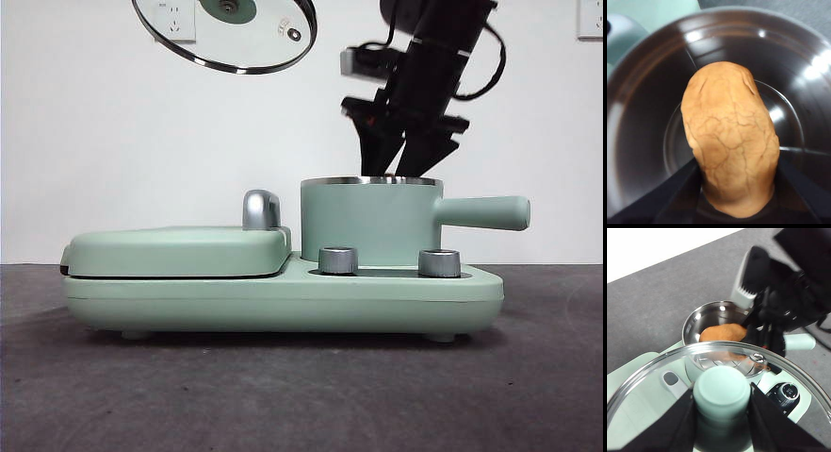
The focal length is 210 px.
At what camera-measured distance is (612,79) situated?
128mm

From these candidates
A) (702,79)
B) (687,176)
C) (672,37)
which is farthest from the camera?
(672,37)

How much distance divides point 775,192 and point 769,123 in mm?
37

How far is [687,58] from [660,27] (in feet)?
0.10

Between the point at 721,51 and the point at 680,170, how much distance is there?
9.5 centimetres

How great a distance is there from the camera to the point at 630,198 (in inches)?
5.20

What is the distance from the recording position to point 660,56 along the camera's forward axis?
142mm

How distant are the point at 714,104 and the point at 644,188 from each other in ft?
0.27

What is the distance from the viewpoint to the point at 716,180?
9.7 centimetres

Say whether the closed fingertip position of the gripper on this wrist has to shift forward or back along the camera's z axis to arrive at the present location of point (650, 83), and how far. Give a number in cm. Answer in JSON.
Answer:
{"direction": "forward", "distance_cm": 2.4}

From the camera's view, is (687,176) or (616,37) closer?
(687,176)

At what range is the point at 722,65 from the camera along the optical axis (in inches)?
4.78

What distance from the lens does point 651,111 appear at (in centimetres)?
16.1

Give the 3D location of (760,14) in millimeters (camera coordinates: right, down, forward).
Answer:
(27, -63, 134)

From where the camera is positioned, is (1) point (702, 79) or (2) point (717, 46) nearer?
(1) point (702, 79)

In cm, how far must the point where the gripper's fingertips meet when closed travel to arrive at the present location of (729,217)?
6.3

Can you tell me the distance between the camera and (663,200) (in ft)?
0.26

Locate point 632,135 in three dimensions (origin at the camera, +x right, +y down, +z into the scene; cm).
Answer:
(-5.7, 1.6, 14.5)

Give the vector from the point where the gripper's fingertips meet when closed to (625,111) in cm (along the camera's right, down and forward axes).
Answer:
(-6.9, -2.9, 1.4)

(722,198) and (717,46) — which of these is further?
(717,46)

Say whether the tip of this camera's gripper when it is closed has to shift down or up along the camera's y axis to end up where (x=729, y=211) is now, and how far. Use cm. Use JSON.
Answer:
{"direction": "down", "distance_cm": 1.8}

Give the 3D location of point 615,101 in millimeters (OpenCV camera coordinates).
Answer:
(-61, -6, 131)

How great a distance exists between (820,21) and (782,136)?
0.579 ft

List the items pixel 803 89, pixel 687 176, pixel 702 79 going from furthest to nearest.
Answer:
1. pixel 803 89
2. pixel 702 79
3. pixel 687 176

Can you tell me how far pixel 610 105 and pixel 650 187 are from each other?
0.209 ft

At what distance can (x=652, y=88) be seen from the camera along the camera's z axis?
5.97 inches

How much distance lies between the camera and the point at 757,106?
0.11m
